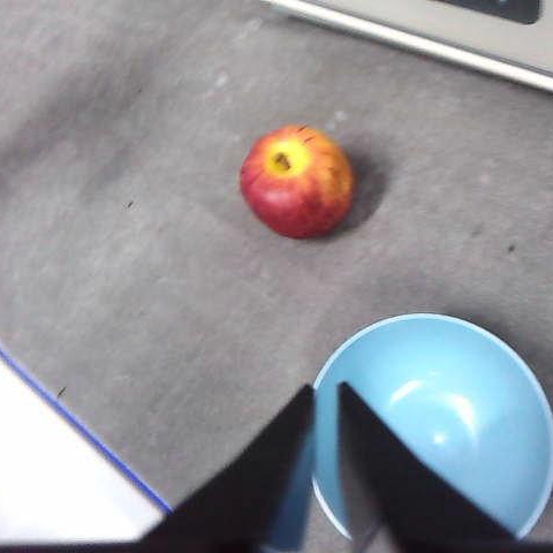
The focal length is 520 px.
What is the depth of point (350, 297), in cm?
35.0
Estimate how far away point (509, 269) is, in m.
0.328
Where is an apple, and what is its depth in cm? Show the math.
Position in the image: (297, 181)
Edges: (255, 144), (341, 220)
Apparent size = √((341 - 255)² + (220 - 144)²) = 115 px
True size ≈ 7.6 cm
Depth = focal length · true size / apparent size = 520 · 7.6 / 115 = 34.4 cm
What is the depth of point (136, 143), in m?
0.460
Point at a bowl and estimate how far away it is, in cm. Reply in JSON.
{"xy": [436, 424], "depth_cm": 30.2}
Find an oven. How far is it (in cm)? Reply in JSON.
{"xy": [545, 39], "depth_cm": 31.3}
